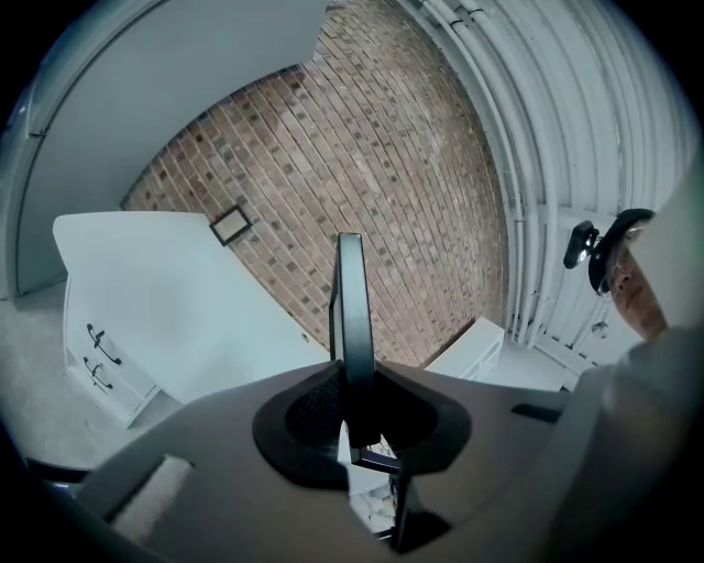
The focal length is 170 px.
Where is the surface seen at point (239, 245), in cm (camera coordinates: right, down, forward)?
(-50.4, -14.9, 63.8)

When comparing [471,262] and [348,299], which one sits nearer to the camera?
[348,299]

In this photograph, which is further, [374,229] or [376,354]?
[376,354]

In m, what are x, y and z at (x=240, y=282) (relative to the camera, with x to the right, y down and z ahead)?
(-0.435, 0.009, 0.565)

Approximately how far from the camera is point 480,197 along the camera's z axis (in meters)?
0.971

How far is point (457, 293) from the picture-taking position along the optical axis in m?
1.189

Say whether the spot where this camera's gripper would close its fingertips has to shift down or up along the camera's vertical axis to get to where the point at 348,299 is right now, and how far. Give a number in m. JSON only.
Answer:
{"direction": "up", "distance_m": 0.040}

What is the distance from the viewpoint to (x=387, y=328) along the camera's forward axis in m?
1.064

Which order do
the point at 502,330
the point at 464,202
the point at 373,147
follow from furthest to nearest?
the point at 502,330
the point at 464,202
the point at 373,147

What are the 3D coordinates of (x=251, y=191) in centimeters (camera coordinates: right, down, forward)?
(-43.0, -36.8, 58.5)

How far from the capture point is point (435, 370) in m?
1.222

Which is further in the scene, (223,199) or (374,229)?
(374,229)

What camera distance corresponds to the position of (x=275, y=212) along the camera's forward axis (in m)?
0.646

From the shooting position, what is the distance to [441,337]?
1.318 meters

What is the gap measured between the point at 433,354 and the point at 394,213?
1.294 m

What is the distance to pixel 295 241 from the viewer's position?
71.5 centimetres

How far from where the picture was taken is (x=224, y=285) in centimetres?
46.3

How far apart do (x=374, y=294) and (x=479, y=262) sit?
960 millimetres

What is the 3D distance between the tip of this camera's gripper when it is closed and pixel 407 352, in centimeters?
130.4

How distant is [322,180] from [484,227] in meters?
1.226

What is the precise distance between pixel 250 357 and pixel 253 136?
82.9cm

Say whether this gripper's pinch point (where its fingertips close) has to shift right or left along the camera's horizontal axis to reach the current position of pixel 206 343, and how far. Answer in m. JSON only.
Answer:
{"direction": "left", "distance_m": 0.329}

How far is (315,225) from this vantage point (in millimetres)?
719

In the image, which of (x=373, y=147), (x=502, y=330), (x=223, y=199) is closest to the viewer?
(x=223, y=199)

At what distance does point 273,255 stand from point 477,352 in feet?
5.322

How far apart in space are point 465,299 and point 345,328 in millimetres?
1508

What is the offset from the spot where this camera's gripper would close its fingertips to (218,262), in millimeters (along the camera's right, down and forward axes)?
(-490, -115, 383)
